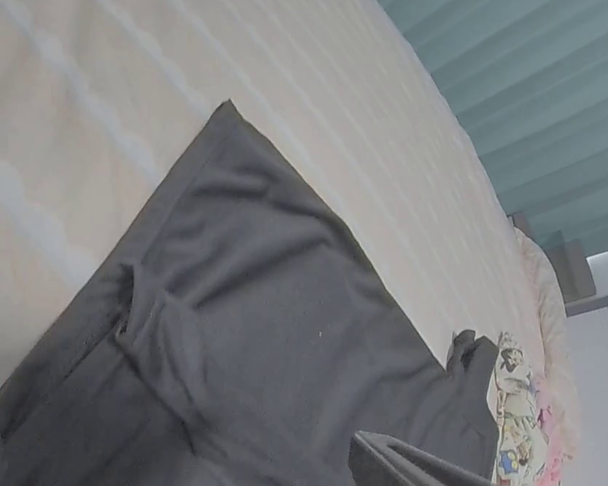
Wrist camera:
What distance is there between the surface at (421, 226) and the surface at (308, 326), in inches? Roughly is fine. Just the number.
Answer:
13
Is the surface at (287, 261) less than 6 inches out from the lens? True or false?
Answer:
False.
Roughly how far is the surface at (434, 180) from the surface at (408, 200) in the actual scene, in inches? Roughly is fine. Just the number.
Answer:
8
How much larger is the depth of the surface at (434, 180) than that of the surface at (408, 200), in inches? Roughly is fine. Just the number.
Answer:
7
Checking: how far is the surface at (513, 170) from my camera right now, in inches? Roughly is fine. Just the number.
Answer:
67
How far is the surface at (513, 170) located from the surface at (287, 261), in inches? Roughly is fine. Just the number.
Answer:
70
